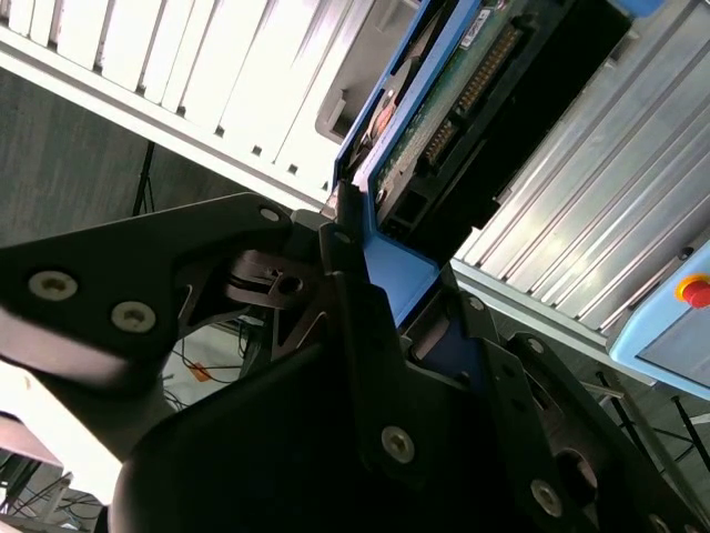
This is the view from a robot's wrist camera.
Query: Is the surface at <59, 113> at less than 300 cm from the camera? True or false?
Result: True
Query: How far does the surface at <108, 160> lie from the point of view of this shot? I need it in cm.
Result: Roughly 127.4 cm.
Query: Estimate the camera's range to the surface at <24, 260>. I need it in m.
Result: Close to 0.068 m.
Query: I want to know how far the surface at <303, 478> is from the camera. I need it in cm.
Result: It's roughly 6.2 cm from the lens.
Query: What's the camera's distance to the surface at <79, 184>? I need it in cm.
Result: Depth: 131.6 cm.
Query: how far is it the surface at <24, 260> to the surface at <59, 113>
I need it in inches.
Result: My estimate is 56.4 in.
